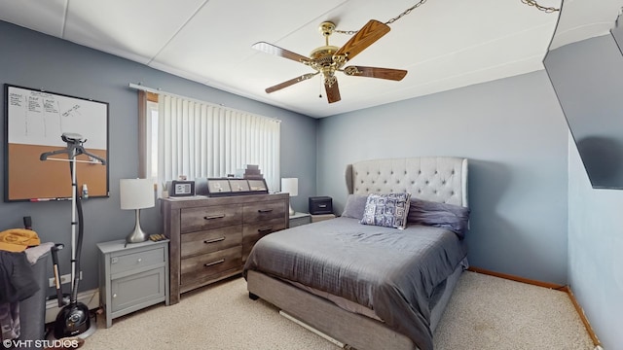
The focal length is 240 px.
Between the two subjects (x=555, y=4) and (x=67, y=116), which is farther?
(x=67, y=116)

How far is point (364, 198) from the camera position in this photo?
11.3 ft

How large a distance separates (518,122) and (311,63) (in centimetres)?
265

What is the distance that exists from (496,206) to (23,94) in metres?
4.92

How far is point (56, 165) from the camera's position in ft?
6.81

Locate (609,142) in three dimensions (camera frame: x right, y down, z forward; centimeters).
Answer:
(128, -14, 101)

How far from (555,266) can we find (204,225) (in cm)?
390

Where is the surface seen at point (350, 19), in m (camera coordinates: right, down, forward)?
(0.31, -1.20, 1.82)

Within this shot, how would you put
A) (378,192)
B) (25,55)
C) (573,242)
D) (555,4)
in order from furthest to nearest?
(378,192), (573,242), (25,55), (555,4)

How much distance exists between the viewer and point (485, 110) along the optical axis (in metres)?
3.02

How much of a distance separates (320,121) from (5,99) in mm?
3956

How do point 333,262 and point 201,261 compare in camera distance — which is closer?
point 333,262

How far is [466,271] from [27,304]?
4.23 meters

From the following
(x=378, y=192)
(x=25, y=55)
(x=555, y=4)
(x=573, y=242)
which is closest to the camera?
(x=555, y=4)

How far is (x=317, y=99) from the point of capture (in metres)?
3.66

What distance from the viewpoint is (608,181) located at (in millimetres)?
1170

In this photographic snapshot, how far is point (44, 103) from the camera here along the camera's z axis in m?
2.03

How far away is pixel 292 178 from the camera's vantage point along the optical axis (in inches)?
157

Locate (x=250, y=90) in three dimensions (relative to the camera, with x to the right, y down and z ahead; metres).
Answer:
(-0.86, -1.19, 3.34)

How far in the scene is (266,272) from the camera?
2.23m

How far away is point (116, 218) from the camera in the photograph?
2.39 meters

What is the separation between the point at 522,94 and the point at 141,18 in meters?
3.95

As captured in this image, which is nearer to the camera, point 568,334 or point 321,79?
point 568,334
